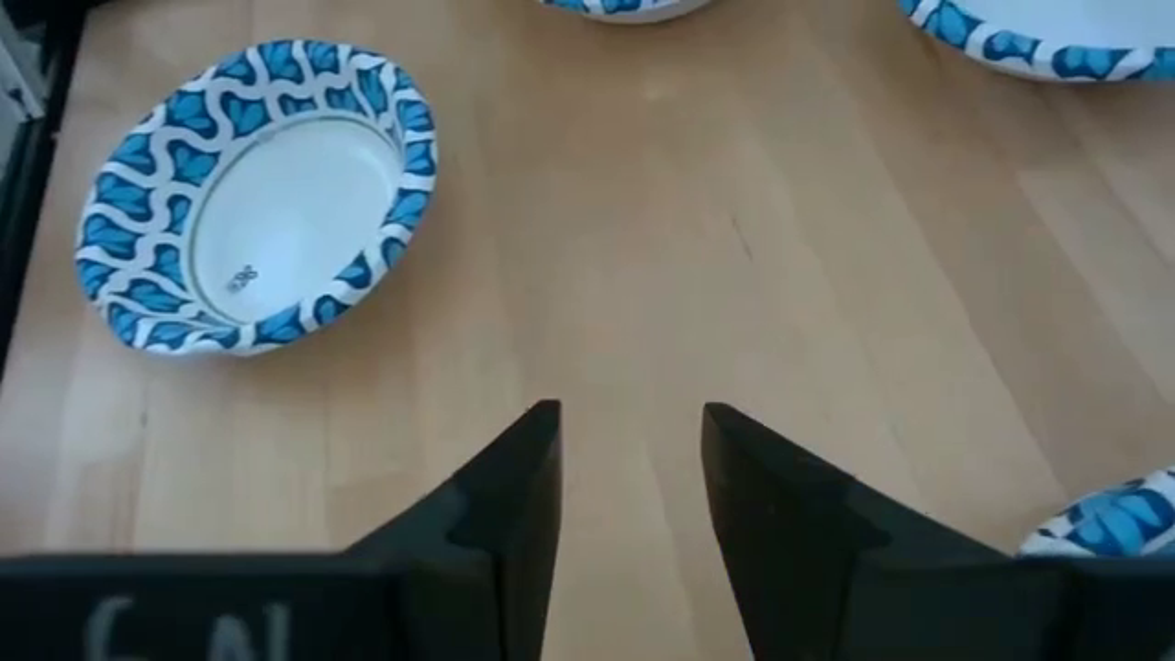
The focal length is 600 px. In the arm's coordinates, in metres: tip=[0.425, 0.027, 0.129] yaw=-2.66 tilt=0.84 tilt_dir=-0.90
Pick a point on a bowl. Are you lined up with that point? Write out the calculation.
Bowl: pixel (263, 190)
Going straight down, the gripper lands at: (684, 530)
Error right in the image ~ -0.224 m
Error up in the image ~ 0.191 m
Image right, in the arm's axes = (cos(yaw), sin(yaw)) = (cos(-2.66), sin(-2.66)) = (-0.886, -0.463)
Image up, in the arm's axes = (-sin(yaw), cos(yaw)) = (0.463, -0.886)
Move = error right * image right + error up * image up = -0.224 * (-0.886, -0.463) + 0.191 * (0.463, -0.886) = (0.287, -0.066) m
New position = tip + move = (0.425, 0.027) + (0.287, -0.066) = (0.712, -0.039) m
Length of the move = sqrt(0.287**2 + (-0.066)**2) = 0.294 m
Lined up (within 0.02 m)? 0.294 >= 0.02, so no
